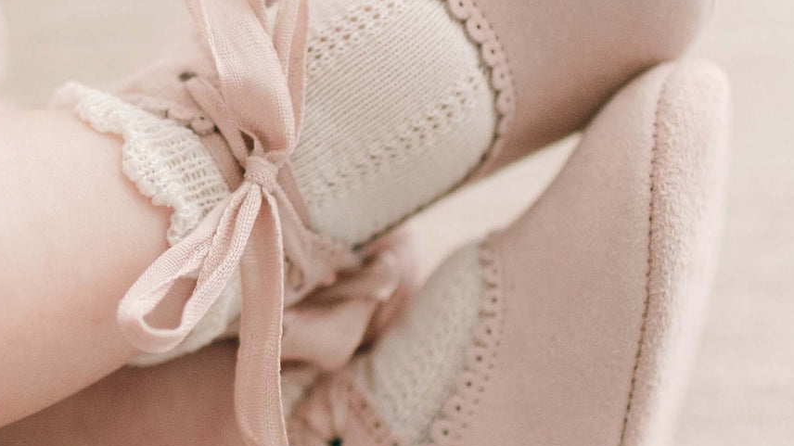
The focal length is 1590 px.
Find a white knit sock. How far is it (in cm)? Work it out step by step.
Pixel: (352, 117)
Endpoints: (139, 187), (481, 61)
Apparent size = sqrt((481 - 139)**2 + (187 - 61)**2) = 364 px
Real size ~ 5.6 cm
Distance from the camera = focal length * real size / apparent size = 1590 * 5.6 / 364 = 24.5 cm
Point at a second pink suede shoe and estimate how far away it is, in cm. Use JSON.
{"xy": [514, 438], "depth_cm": 24.2}
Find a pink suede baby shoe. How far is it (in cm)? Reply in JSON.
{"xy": [400, 59], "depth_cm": 24.3}
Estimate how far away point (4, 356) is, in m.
0.213
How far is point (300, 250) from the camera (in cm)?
24.5
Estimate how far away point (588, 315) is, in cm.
23.8
